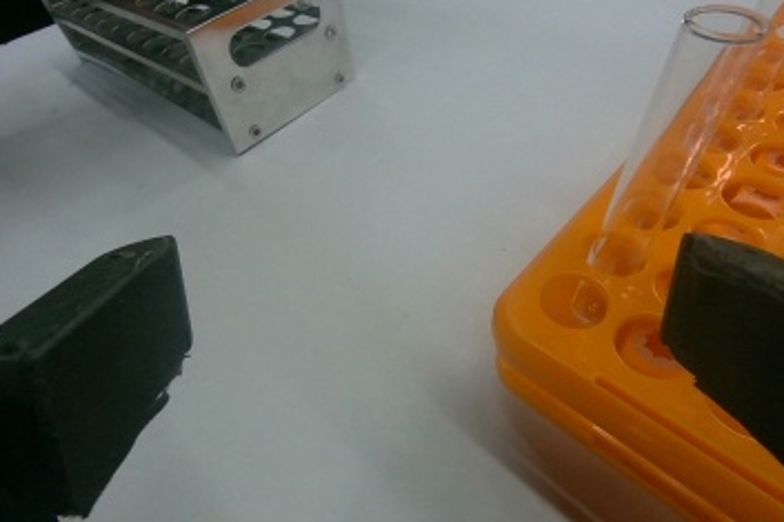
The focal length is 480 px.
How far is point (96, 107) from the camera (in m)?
0.35
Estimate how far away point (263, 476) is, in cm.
16.3
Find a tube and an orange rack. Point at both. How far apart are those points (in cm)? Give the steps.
Tube: pixel (722, 32), depth ≈ 9.3 cm
Orange rack: pixel (771, 194), depth ≈ 15.0 cm
Gap across the image ≈ 6.0 cm
Depth gap = 15.0 - 9.3 = 5.7 cm
Distance = √(gap across the image² + depth gap²) = √(6.0² + 5.7²) = 8.3 cm
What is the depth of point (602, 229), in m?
0.14
